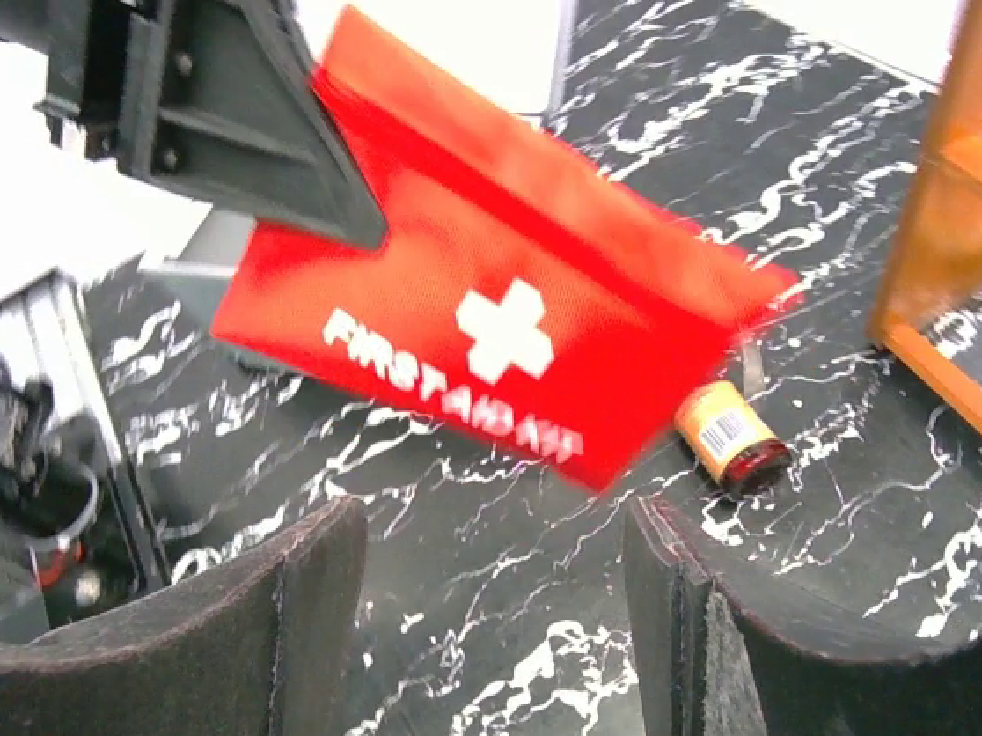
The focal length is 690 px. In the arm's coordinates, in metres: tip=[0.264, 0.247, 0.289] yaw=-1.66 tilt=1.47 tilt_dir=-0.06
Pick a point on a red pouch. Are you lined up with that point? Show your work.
Red pouch: at (535, 309)
Going straight down, the gripper lands at: (624, 730)
Error right in the image ≈ -0.001 m
Error up in the image ≈ 0.109 m
Image right, in the arm's axes = (cos(yaw), sin(yaw)) = (cos(-1.66), sin(-1.66)) = (-0.089, -0.996)
Image up, in the arm's axes = (-sin(yaw), cos(yaw)) = (0.996, -0.089)
Move = error right × image right + error up × image up = -0.001 × (-0.089, -0.996) + 0.109 × (0.996, -0.089) = (0.109, -0.009) m
Goal = tip + move = (0.264, 0.247) + (0.109, -0.009) = (0.373, 0.238) m
Length of the move = √(0.109² + (-0.009)²) = 0.109 m
Lined up (within 0.02 m)? 0.109 ≥ 0.02, so no
